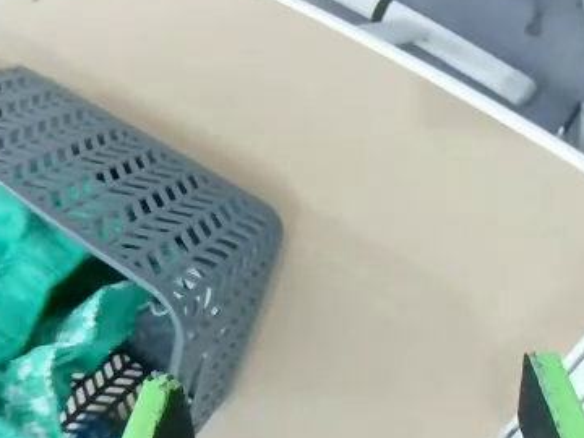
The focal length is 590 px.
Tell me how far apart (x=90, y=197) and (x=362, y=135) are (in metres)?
0.158

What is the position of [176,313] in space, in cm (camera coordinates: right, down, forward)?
(-5.5, 4.4, 27.0)

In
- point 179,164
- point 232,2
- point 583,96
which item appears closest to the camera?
point 232,2

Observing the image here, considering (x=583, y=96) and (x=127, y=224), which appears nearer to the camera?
(x=127, y=224)

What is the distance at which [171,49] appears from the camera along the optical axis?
369mm

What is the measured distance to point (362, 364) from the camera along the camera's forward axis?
39.2 cm

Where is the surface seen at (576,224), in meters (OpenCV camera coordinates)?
(0.152, 0.002, 0.291)

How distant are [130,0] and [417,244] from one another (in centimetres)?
24.7

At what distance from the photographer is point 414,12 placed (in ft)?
3.707

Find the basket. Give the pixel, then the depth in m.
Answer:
(94, 190), 0.326 m

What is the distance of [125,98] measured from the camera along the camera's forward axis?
15.80 inches

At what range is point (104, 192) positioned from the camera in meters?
0.327

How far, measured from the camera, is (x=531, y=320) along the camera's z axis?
1.058 feet

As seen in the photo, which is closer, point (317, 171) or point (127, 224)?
point (127, 224)

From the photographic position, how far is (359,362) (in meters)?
0.393

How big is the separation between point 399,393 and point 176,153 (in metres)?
0.224

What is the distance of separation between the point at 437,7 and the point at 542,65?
24.2 centimetres

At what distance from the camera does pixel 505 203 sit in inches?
12.08
